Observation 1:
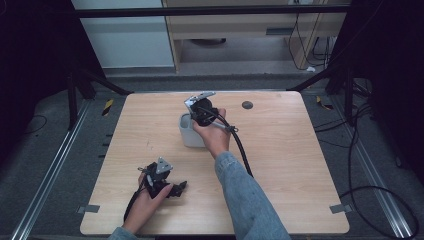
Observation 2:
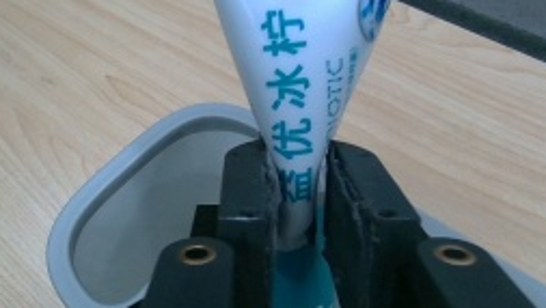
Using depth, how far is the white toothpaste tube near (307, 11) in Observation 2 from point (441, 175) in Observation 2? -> roughly 0.220 metres
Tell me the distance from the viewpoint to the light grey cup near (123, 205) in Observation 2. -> roughly 0.145 metres
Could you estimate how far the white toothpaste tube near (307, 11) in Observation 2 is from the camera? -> roughly 0.074 metres
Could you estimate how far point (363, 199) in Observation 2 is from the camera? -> roughly 0.082 metres
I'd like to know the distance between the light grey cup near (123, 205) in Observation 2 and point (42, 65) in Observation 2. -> roughly 0.210 metres
